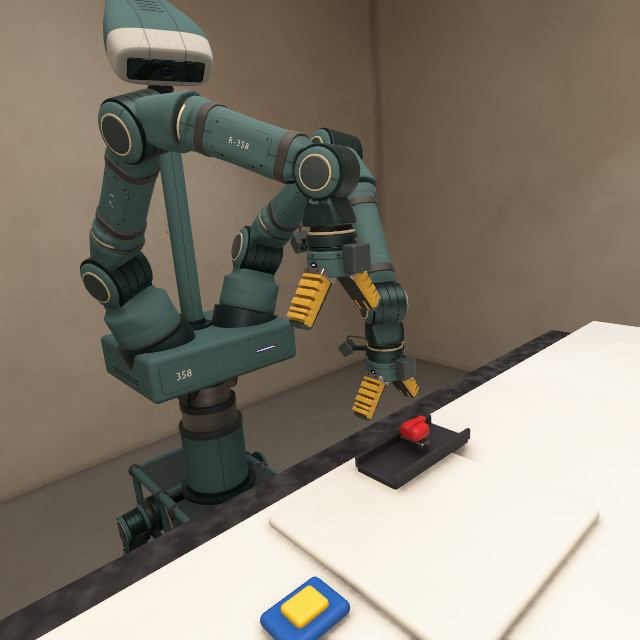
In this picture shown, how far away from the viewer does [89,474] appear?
7.664 feet

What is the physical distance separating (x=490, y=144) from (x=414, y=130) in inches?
22.08

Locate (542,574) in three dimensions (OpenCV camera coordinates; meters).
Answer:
(0.280, 0.320, 0.610)

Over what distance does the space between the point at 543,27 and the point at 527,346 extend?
1.854 meters

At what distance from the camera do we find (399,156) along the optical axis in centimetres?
329.9

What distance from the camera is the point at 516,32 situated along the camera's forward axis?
2566 mm

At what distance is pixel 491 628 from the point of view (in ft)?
1.770

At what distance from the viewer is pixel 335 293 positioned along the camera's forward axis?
334.9 cm

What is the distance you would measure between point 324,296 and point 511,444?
551 mm

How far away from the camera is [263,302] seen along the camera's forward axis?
1198 mm

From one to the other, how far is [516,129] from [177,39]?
2.229 metres

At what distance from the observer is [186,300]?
1173 mm

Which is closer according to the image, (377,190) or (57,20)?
(57,20)

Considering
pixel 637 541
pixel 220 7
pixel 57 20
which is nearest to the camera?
pixel 637 541

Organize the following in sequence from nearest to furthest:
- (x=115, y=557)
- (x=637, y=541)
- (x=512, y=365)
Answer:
(x=637, y=541)
(x=512, y=365)
(x=115, y=557)

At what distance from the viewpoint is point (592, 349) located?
1.415 m

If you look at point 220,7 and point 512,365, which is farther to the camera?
point 220,7

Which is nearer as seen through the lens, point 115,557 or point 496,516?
point 496,516

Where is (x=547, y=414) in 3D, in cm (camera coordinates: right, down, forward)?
(49.3, 20.5, 105.0)

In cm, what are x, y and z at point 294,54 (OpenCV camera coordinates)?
(-14.9, -155.5, 284.0)

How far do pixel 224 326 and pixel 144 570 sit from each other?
57.4cm

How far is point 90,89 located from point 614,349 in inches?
90.69

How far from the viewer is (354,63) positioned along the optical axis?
124.25 inches
